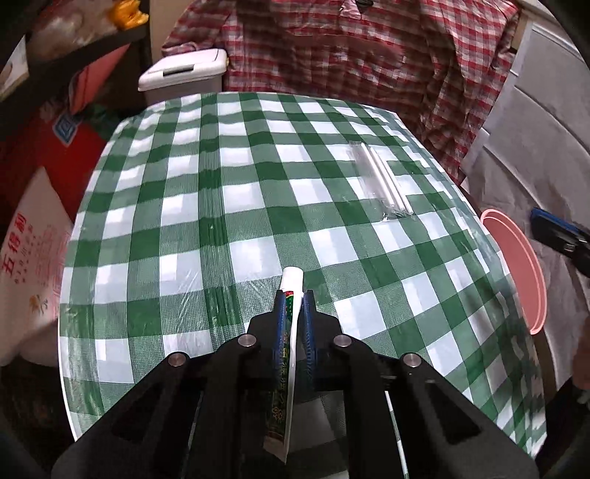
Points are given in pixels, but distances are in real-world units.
The spot at 418,139 and the spot at 340,86 are 26.5 centimetres apart.
From the lens, the spot at 215,116 is about 24.9 centimetres away.
Of the spot at 253,359 and the spot at 418,139, the camera is farther from the spot at 418,139.
From the camera's viewpoint, the closer of the spot at 164,210 and the spot at 466,163 is the spot at 164,210.
From the viewpoint of this photo, the spot at 340,86 is 52.5 centimetres away.
The vector from the spot at 253,359 to the spot at 466,163 has a length of 63.3 centimetres.
From the lens, the spot at 384,248 is about 17.8 centimetres away.
The distance separating the spot at 164,210 and the spot at 384,248 is roughly 18.4 centimetres.
